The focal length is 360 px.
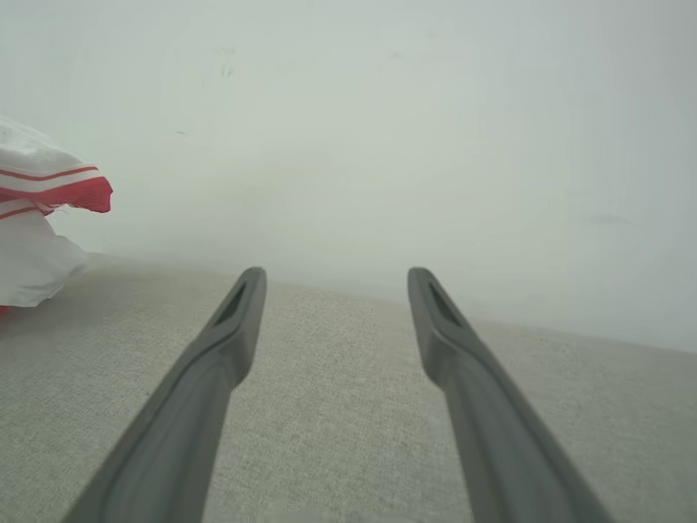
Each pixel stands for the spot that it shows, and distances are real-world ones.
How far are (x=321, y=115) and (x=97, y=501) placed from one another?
0.532 m

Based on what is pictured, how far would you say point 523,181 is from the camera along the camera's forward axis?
47.9 cm

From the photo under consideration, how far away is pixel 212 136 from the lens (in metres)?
0.585

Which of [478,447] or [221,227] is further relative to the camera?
[221,227]

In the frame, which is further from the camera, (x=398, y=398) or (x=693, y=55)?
(x=693, y=55)

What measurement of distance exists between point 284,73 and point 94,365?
0.445 metres

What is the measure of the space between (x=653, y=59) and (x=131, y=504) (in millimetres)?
571

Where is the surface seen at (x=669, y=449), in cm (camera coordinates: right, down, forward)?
(20.6, 12.1, 22.6)

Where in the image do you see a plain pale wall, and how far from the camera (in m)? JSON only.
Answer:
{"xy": [378, 110], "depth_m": 0.494}

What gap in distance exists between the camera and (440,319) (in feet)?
0.279

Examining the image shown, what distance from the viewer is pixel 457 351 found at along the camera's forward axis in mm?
78

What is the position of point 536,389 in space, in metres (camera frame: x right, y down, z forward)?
(0.142, 0.097, 0.272)

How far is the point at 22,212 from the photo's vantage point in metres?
0.299

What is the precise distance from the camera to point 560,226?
0.489 m

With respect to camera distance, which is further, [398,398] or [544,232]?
[544,232]

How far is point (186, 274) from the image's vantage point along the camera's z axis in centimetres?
46.0

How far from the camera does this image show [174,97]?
22.72 inches

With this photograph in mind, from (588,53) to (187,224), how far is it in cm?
67.0
